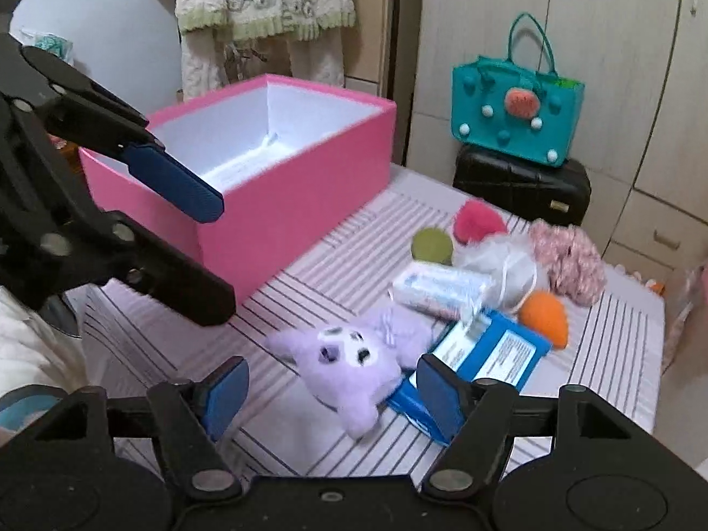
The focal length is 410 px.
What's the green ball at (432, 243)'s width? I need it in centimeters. ~4.0 cm
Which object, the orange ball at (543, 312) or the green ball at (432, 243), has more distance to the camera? The green ball
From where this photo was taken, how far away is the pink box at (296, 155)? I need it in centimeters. ~32.6 cm
